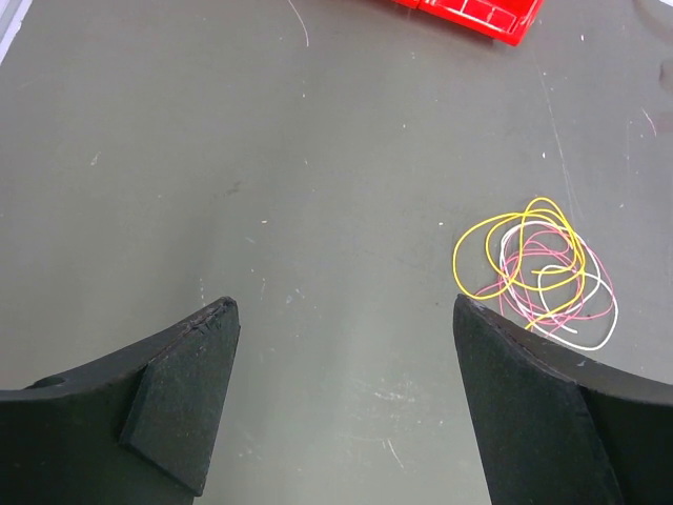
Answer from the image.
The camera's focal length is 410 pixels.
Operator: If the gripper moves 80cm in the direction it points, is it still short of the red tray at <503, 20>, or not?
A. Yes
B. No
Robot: B
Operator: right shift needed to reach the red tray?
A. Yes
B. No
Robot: A
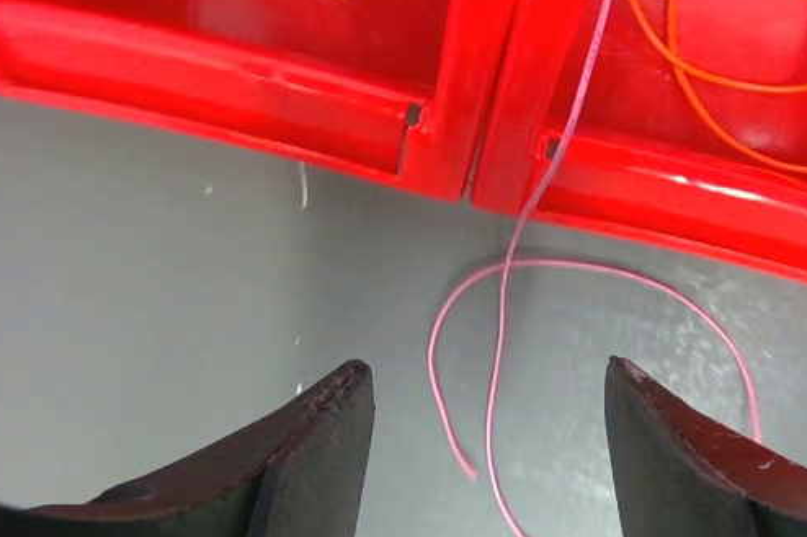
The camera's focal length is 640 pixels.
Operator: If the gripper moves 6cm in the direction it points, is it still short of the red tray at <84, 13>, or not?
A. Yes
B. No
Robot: B
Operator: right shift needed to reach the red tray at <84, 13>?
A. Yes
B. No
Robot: B
